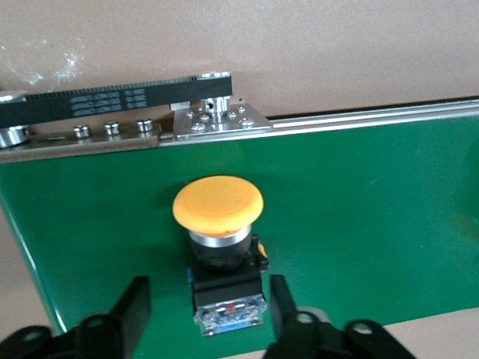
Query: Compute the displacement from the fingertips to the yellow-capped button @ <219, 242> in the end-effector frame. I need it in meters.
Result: right by 0.006 meters / up by 0.034 meters / back by 0.023 meters
